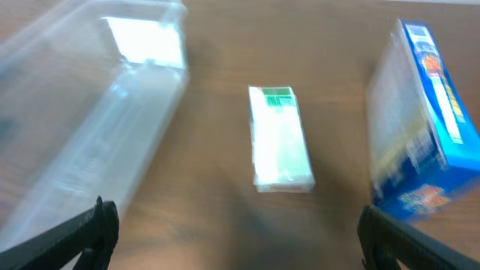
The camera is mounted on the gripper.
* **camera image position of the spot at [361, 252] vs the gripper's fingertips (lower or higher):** lower
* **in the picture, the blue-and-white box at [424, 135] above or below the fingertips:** above
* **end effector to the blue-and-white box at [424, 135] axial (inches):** 3.4
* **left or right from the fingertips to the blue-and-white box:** right
